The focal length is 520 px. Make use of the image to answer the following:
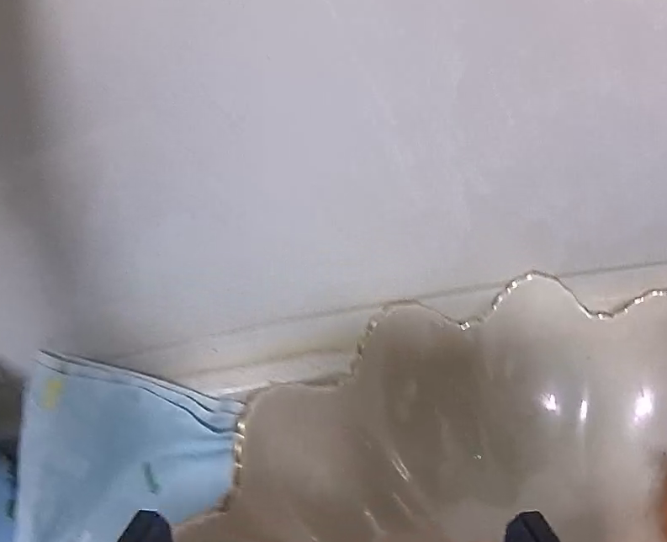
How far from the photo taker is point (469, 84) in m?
0.164

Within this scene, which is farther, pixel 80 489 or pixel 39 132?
pixel 80 489

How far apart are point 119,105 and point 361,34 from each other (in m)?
0.077

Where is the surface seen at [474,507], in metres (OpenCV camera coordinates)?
(0.057, 0.092, 0.185)

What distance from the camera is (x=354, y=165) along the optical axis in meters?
0.178

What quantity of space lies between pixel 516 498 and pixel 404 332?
0.083m

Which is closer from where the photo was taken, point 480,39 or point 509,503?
point 480,39

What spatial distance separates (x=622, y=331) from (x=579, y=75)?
0.106 m

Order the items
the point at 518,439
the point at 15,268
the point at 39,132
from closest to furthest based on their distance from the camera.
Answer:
1. the point at 39,132
2. the point at 15,268
3. the point at 518,439

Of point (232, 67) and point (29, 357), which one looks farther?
point (29, 357)

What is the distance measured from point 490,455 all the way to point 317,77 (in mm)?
157

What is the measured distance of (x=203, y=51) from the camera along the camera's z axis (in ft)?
0.476

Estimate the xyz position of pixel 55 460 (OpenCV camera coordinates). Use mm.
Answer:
(-121, 76, 188)

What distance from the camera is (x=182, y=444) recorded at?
21.1 cm

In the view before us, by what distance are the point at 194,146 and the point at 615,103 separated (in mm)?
153

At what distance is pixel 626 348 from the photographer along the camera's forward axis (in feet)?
0.631

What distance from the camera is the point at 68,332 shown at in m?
0.199

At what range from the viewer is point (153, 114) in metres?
0.154

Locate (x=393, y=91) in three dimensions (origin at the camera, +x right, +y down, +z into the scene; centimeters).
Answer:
(1.9, -6.0, 16.3)

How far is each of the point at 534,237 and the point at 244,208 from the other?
11.8cm

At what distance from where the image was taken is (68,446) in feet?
0.625

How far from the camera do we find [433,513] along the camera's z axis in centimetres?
18.3

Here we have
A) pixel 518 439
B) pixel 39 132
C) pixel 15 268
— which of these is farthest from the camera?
pixel 518 439
